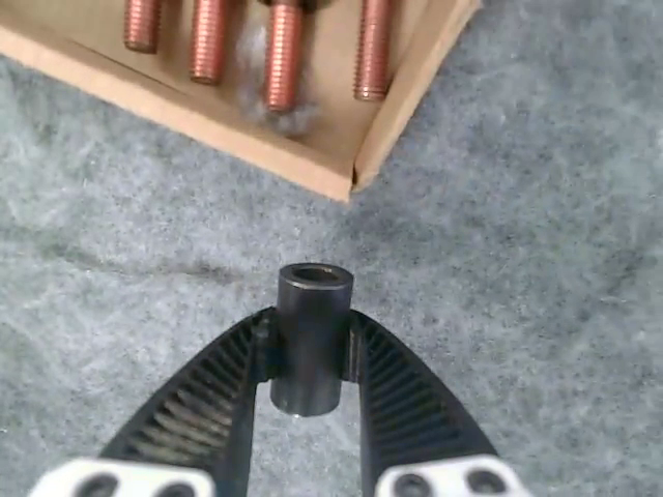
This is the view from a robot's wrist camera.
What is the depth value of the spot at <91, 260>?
~15.7 cm
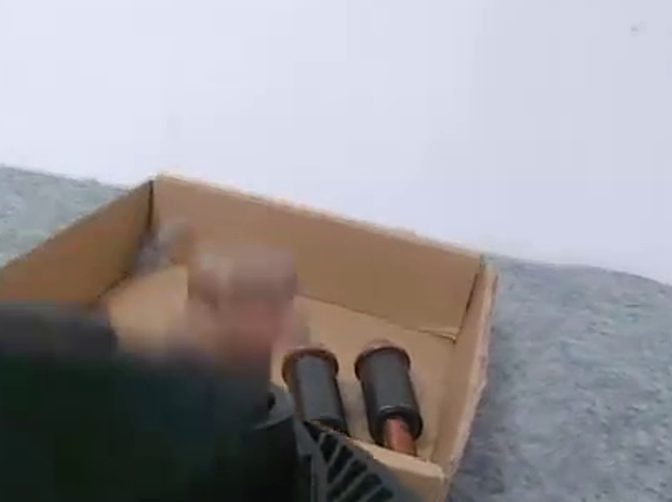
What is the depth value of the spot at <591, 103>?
~38.7 cm
